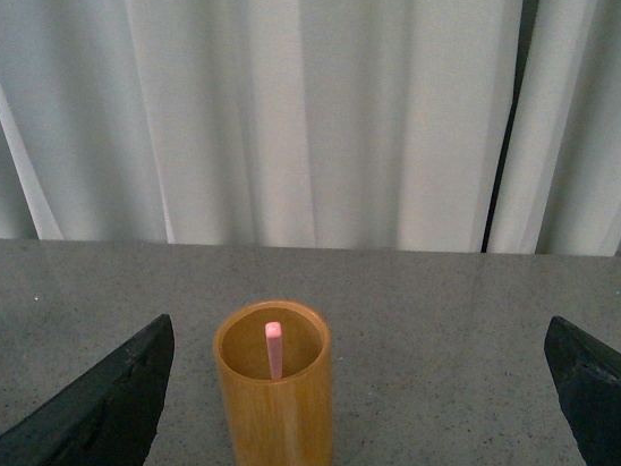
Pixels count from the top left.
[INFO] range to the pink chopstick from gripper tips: 11 centimeters
